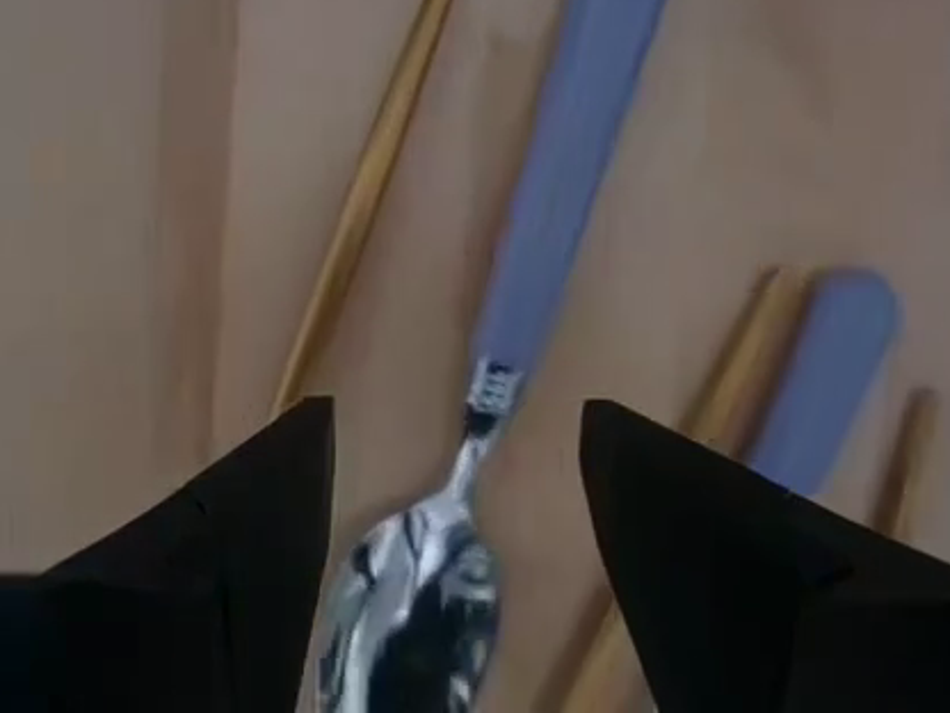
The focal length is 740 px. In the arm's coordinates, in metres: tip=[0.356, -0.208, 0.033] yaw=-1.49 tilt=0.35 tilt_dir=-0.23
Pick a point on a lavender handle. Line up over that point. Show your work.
Lavender handle: at (572, 142)
Where the gripper would land: (432, 405)
Gap right in the picture ≈ 0.025 m
Gap up in the picture ≈ 0.049 m
Picture right, in the arm's axes = (cos(yaw), sin(yaw)) = (cos(-1.49), sin(-1.49)) = (0.081, -0.997)
Picture up, in the arm's axes = (-sin(yaw), cos(yaw)) = (0.997, 0.081)
Move = gap right × picture right + gap up × picture up = 0.025 × (0.081, -0.997) + 0.049 × (0.997, 0.081) = (0.051, -0.021) m
New position = tip + move = (0.356, -0.208) + (0.051, -0.021) = (0.407, -0.229) m
Length of the move = √(0.051² + (-0.021)²) = 0.055 m
Lined up already (within 0.02 m)? 0.055 ≥ 0.02, so no
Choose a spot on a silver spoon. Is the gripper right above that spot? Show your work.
Silver spoon: at (419, 590)
Where the gripper would land: (432, 405)
Gap right in the picture ≈ -0.003 m
Gap up in the picture ≈ -0.035 m
Picture right, in the arm's axes = (cos(yaw), sin(yaw)) = (cos(-1.49), sin(-1.49)) = (0.081, -0.997)
Picture up, in the arm's axes = (-sin(yaw), cos(yaw)) = (0.997, 0.081)
Move = gap right × picture right + gap up × picture up = -0.003 × (0.081, -0.997) + (-0.035) × (0.997, 0.081) = (-0.035, 0.000) m
New position = tip + move = (0.356, -0.208) + (-0.035, 0.000) = (0.321, -0.208) m
Length of the move = √((-0.035)² + 0.000²) = 0.035 m
Lined up (within 0.02 m)? 0.035 ≥ 0.02, so no
